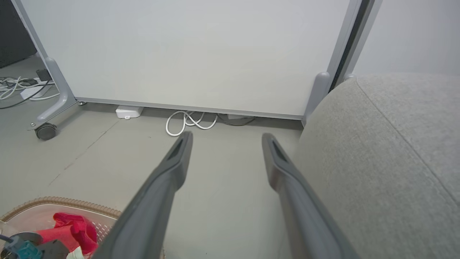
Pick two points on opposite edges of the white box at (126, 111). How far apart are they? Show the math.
True size ≈ 9.9 cm
Endpoints: (115, 111), (140, 113)
Apparent size = √((140 − 115)² + (113 − 111)²) = 25 px
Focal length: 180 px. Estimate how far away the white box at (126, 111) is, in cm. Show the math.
Distance from the camera = focal length × true size ÷ apparent size = 180 × 9.9 ÷ 25 = 71.3 cm
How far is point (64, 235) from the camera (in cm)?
26.3
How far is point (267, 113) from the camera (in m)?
0.636
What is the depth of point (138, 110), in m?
0.740
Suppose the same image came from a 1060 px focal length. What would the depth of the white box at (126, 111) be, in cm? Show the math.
Distance from the camera = focal length × true size ÷ apparent size = 1060 × 9.9 ÷ 25 = 419.8 cm
